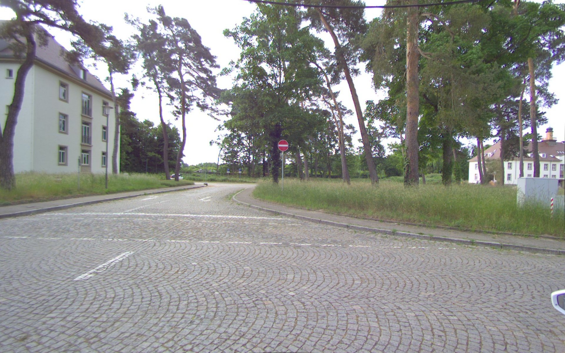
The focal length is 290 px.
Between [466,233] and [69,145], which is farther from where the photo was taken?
[69,145]

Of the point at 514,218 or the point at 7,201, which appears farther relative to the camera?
the point at 7,201

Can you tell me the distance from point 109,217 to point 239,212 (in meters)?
4.44

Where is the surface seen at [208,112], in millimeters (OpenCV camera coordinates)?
(-9960, -8298, 38006)

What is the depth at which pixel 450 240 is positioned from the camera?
7799 millimetres

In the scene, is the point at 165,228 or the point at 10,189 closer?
the point at 165,228

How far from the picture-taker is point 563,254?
6459 millimetres

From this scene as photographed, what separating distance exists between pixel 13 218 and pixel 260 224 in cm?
785

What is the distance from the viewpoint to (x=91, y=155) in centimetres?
3857

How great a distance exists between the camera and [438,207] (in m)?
9.71

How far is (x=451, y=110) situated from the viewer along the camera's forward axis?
1036 cm

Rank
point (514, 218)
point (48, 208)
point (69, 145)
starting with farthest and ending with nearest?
point (69, 145) > point (48, 208) > point (514, 218)

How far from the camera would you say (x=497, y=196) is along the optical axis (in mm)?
9378

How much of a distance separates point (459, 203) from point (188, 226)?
8.68 m

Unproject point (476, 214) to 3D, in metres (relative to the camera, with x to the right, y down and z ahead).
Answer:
(6.06, 1.10, 9.14)

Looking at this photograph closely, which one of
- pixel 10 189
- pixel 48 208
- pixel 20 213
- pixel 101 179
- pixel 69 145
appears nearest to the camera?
pixel 20 213

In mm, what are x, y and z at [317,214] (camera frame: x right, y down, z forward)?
(1261, 1337, 11100)

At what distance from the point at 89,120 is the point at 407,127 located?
3995cm

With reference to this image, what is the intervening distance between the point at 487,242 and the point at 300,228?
16.1 ft

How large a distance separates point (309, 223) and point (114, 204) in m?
9.05

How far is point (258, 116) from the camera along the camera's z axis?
19898 mm

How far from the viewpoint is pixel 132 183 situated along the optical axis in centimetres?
2328

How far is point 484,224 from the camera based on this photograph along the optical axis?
871 centimetres
